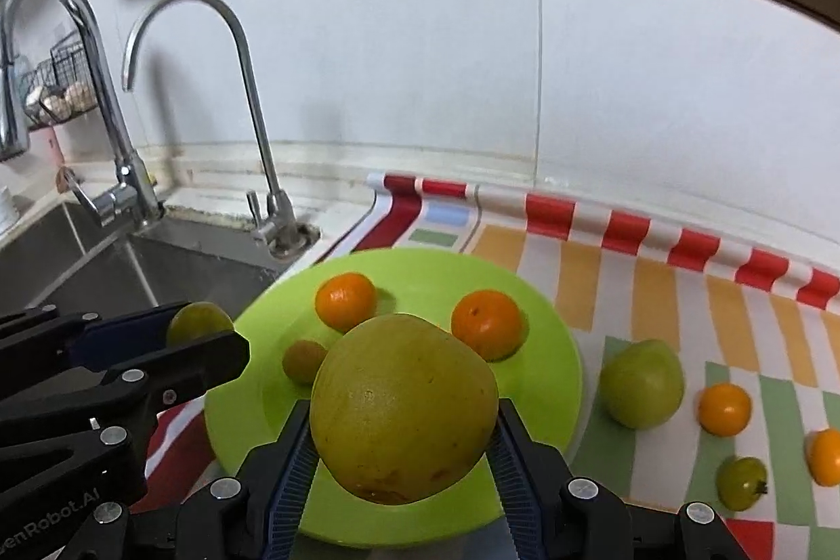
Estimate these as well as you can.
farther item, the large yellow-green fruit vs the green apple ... The green apple
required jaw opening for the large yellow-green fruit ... 46 mm
